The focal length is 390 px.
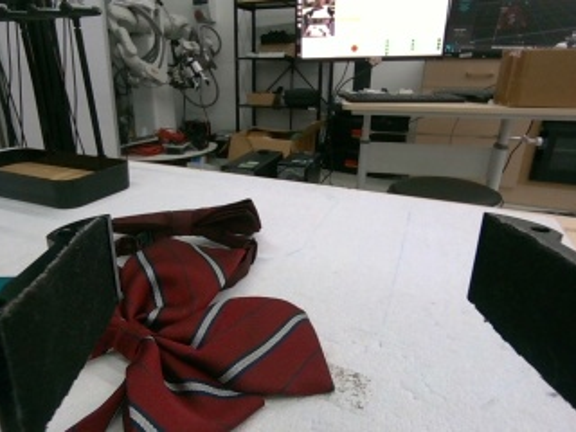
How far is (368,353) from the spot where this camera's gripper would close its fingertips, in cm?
11.5

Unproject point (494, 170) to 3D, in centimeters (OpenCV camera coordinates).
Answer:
(88.4, -19.9, 177.0)

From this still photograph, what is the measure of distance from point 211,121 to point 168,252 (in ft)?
11.30

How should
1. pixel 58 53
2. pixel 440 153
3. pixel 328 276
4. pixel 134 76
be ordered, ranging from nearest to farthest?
pixel 328 276 → pixel 58 53 → pixel 440 153 → pixel 134 76

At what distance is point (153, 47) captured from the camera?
2.77 metres

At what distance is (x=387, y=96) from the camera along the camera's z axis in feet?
4.95

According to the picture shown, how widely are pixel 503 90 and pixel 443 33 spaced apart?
1.205 feet

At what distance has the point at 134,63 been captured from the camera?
102.44 inches

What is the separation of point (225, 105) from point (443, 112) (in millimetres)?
2401

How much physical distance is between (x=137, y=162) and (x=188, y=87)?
102.82 inches

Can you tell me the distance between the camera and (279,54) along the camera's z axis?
294.3cm

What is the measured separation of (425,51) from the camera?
1632 mm

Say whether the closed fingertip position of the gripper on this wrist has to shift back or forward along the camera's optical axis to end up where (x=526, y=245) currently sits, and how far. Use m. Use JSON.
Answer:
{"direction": "back", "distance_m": 0.029}

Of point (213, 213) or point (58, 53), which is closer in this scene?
point (213, 213)

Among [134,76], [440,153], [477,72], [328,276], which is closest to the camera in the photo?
[328,276]

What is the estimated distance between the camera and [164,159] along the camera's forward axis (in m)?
2.84

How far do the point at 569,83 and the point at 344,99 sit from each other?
705 mm

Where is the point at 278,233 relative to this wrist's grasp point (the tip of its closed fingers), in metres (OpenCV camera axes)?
(-0.008, 0.008, 0.221)

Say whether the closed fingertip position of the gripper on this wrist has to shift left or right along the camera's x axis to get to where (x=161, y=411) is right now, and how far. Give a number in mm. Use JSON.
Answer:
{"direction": "left", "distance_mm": 44}

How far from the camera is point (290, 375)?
17.2 centimetres

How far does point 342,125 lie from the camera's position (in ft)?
9.35

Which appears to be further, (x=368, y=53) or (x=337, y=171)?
(x=337, y=171)

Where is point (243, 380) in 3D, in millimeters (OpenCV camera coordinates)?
(-19, 70, 165)

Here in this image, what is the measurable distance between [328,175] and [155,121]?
1429 millimetres

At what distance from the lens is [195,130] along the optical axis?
128.57 inches

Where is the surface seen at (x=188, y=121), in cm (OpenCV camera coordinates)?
(-91.3, -86.0, 349.1)

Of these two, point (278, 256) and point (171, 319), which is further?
point (278, 256)
